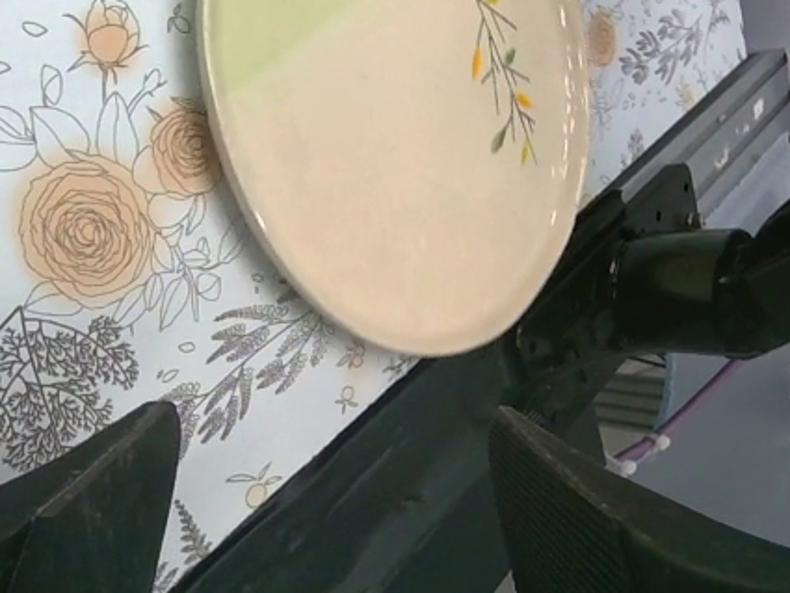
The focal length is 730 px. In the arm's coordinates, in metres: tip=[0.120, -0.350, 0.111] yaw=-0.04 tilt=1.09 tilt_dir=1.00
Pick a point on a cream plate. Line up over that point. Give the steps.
Cream plate: pixel (396, 79)
Going straight down, the gripper lands at: (120, 394)
Error right in the picture ≈ 0.106 m
Error up in the picture ≈ 0.115 m
Picture right, in the arm's axes = (cos(yaw), sin(yaw)) = (cos(-0.04), sin(-0.04)) = (0.999, -0.040)
Picture up, in the arm's axes = (-sin(yaw), cos(yaw)) = (0.040, 0.999)
Move = error right × picture right + error up × picture up = 0.106 × (0.999, -0.040) + 0.115 × (0.040, 0.999) = (0.110, 0.111) m
Target = tip + move = (0.120, -0.350) + (0.110, 0.111) = (0.230, -0.239) m
Distance to move = √(0.110² + 0.111²) = 0.156 m
Already lined up (within 0.02 m)? 0.156 ≥ 0.02, so no
